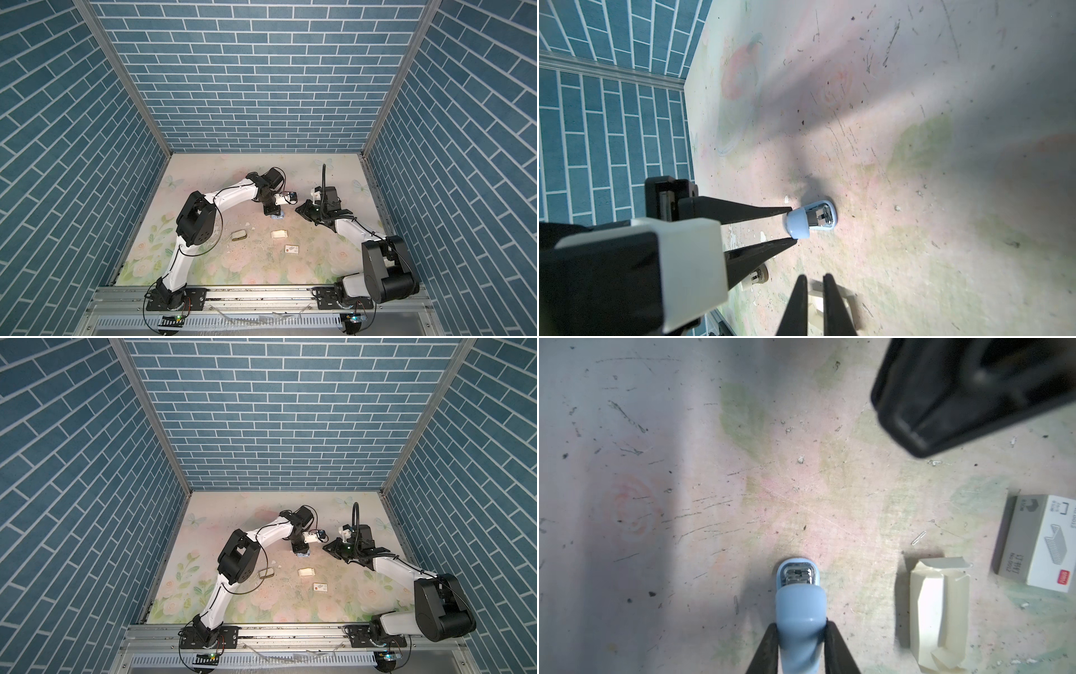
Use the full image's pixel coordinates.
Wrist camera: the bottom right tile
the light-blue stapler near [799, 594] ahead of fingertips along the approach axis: 0.7 centimetres
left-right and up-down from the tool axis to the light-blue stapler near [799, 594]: Left: 0.0 centimetres / up: 1.6 centimetres
